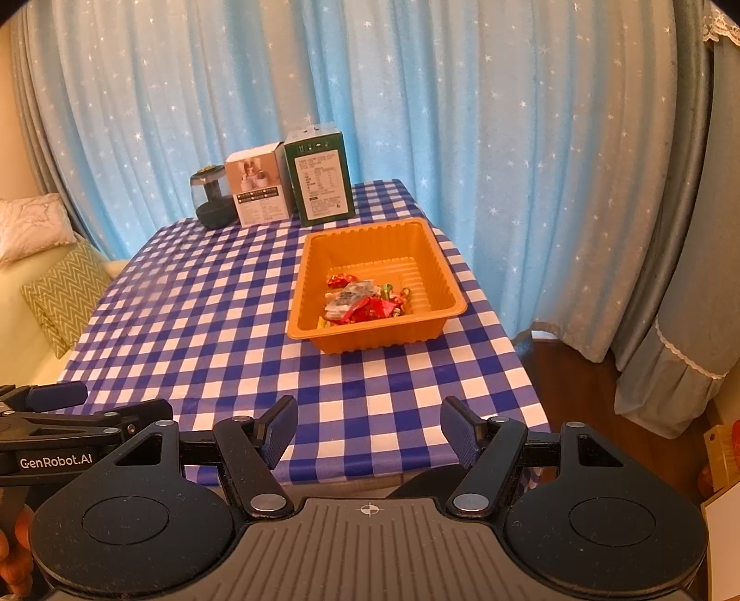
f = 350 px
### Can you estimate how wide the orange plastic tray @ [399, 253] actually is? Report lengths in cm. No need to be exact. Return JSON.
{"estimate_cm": 22}

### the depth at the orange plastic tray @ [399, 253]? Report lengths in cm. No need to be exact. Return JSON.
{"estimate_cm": 62}

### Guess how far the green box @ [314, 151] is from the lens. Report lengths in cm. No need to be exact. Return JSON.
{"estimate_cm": 67}

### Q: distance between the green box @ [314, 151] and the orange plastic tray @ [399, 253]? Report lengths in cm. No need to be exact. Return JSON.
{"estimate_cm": 30}

